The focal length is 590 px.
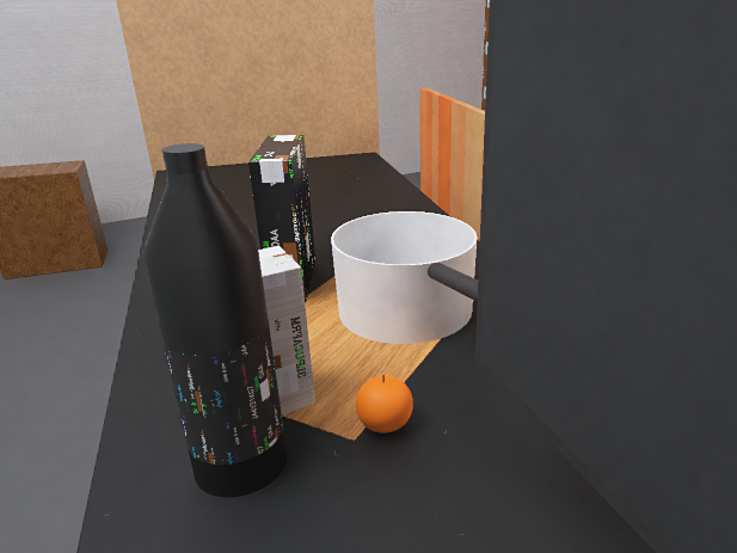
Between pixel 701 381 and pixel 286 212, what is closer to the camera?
pixel 701 381

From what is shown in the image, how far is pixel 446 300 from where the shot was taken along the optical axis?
756 mm

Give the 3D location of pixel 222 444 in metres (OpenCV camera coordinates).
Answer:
(-0.126, 0.147, 0.526)

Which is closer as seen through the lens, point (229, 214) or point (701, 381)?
point (701, 381)

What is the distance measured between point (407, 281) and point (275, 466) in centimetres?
27.5

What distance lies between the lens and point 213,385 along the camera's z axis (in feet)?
1.638

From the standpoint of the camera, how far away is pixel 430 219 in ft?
2.918

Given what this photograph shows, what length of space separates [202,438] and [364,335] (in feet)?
0.993

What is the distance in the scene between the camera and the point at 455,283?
655 mm

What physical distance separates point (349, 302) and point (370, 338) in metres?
0.056

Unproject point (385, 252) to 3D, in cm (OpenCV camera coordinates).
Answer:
(2.7, -3.7, 91.9)

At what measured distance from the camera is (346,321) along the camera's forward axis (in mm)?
810

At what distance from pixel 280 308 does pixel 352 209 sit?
0.696m

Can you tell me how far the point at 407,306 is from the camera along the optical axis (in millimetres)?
745

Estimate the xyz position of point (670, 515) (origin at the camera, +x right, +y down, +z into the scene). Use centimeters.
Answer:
(16.2, 12.9, 30.0)

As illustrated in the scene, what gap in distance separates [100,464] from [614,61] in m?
0.581

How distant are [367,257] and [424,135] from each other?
92.1cm

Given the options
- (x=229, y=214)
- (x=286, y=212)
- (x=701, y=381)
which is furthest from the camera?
(x=286, y=212)

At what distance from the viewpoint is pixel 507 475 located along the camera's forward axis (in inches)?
21.67

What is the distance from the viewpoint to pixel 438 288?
743mm

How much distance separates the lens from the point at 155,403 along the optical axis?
69.1 cm

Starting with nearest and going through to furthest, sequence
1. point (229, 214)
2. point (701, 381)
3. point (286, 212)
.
point (701, 381) → point (229, 214) → point (286, 212)
